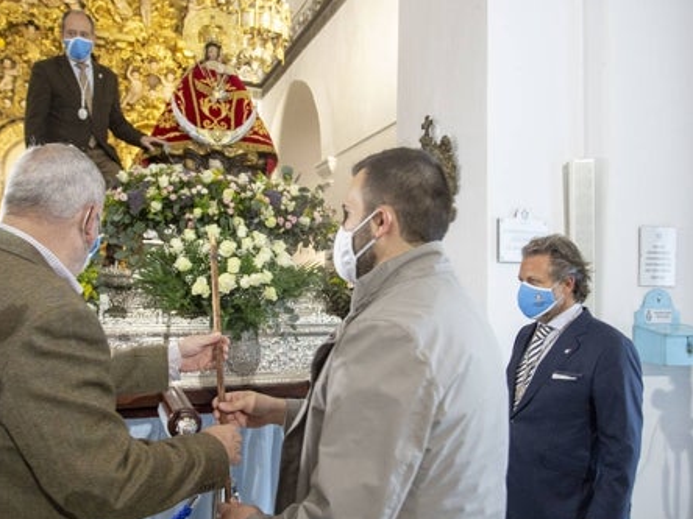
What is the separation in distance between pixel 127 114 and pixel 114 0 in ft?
6.77

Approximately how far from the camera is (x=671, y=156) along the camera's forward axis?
11.9 feet

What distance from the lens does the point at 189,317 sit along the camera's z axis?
3300 millimetres

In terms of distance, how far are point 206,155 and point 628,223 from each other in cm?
318

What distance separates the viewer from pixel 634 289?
3549mm

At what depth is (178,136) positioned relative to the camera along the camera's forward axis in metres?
4.94

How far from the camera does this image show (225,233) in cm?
354

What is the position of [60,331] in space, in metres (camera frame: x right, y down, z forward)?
(-0.66, 0.17, 1.36)

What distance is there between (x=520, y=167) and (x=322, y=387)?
8.06 ft

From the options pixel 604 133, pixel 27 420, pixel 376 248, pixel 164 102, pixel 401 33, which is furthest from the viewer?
pixel 164 102

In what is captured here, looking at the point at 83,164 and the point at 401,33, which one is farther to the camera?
the point at 401,33

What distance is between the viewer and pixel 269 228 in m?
3.78

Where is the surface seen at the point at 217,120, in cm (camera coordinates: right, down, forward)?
(-110, -118, 504)

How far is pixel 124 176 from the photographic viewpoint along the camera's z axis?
145 inches

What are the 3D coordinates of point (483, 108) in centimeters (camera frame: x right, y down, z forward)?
(80, -89, 356)

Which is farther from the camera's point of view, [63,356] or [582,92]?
[582,92]

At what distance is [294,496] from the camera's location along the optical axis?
1645 mm

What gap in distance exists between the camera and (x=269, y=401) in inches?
78.5

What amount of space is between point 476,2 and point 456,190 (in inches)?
44.6

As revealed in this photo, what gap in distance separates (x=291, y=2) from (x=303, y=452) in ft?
35.8

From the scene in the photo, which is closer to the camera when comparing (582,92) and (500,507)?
(500,507)

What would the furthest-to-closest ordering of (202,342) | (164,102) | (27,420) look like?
(164,102) → (202,342) → (27,420)

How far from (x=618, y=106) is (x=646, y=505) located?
2300 millimetres
